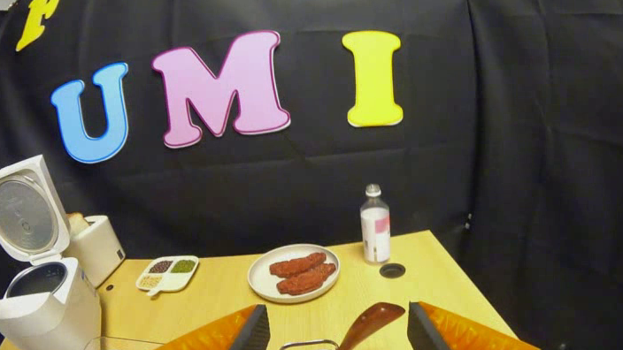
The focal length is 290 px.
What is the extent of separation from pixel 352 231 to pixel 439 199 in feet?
1.02

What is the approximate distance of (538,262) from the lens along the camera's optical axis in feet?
1.99

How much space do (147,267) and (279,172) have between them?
0.47 metres

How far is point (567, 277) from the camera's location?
49.2 centimetres

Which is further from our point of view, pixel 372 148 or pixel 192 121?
pixel 372 148

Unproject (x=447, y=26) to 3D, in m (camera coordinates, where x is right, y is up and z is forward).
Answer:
(0.419, 0.548, 0.720)

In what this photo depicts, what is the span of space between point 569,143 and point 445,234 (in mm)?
554

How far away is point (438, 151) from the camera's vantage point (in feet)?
2.67

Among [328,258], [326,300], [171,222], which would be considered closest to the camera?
[326,300]

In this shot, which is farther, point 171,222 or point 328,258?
point 171,222

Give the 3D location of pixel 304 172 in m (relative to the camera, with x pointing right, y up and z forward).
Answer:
(-0.018, 0.007, 0.768)

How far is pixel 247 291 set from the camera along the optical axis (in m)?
0.54

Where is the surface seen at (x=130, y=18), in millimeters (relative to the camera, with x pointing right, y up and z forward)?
(-538, 517, 578)

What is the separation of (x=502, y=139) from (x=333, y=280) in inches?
27.12

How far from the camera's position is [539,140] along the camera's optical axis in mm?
601

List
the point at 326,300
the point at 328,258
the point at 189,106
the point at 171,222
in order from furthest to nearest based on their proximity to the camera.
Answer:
the point at 171,222 → the point at 189,106 → the point at 328,258 → the point at 326,300

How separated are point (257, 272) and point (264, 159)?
329 millimetres

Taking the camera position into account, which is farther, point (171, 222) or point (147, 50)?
point (171, 222)

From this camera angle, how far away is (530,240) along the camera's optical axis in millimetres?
643

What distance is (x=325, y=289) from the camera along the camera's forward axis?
1.614 ft

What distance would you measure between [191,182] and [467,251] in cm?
96.6

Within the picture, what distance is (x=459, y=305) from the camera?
38.6 centimetres

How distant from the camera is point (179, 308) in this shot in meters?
0.49
